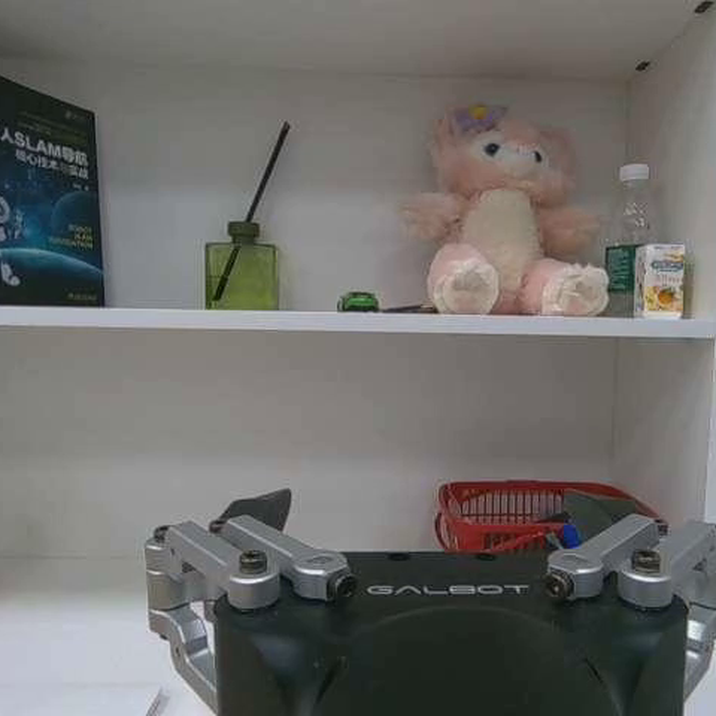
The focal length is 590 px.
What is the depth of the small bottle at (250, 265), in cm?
75.0
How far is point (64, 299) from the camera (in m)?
0.71
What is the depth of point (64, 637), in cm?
60.9
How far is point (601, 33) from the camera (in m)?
0.66
